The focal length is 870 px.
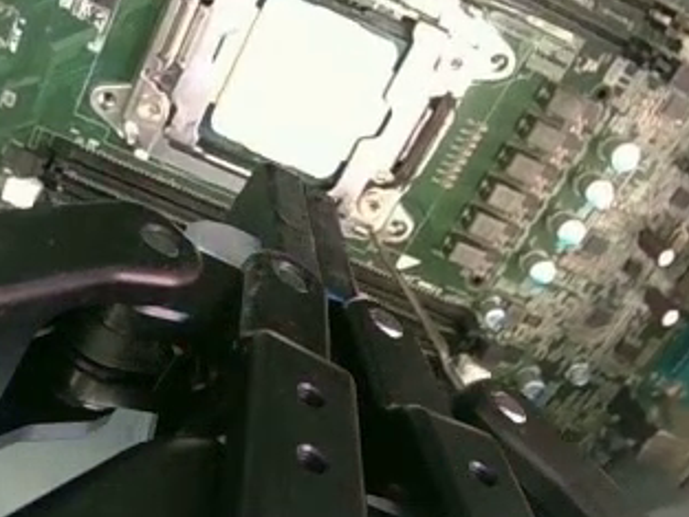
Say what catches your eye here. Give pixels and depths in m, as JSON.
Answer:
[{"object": "cpu", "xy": [298, 78], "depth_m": 0.238}]

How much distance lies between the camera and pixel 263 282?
11.7 centimetres

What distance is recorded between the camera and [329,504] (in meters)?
0.078

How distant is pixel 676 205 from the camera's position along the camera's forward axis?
0.279 m

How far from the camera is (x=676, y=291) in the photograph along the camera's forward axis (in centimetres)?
29.1

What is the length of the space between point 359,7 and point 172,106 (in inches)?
2.26

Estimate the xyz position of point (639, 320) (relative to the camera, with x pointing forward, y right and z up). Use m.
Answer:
(0.299, 0.095, -0.020)

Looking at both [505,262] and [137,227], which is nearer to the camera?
[137,227]

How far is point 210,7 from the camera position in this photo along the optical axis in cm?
22.8

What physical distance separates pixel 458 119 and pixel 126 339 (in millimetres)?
171

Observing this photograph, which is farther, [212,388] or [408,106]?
[408,106]

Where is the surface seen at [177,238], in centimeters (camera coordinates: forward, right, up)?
(11.3, -2.2, 0.3)

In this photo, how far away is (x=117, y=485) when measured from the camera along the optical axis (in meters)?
0.076

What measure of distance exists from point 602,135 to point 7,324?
0.213m

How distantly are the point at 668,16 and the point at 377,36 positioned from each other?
0.254ft

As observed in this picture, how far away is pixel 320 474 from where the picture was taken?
82 mm

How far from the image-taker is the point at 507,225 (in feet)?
0.904

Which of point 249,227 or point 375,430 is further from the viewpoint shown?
point 249,227
